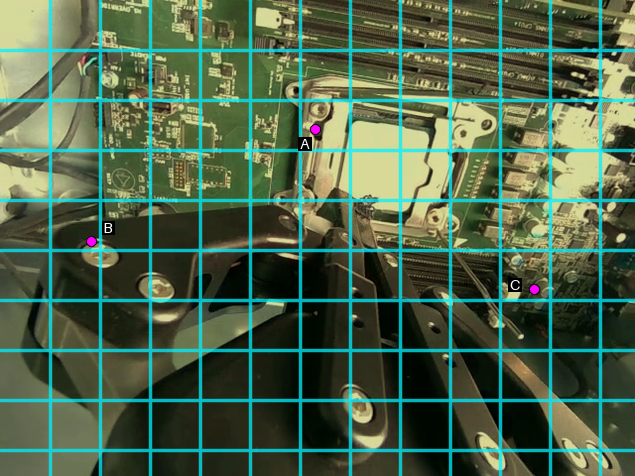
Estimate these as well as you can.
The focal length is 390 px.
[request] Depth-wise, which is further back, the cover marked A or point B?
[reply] Looks like the cover marked A.
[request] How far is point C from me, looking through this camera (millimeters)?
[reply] That's 237 millimeters.
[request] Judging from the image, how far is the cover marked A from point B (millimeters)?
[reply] Approximately 133 millimeters.
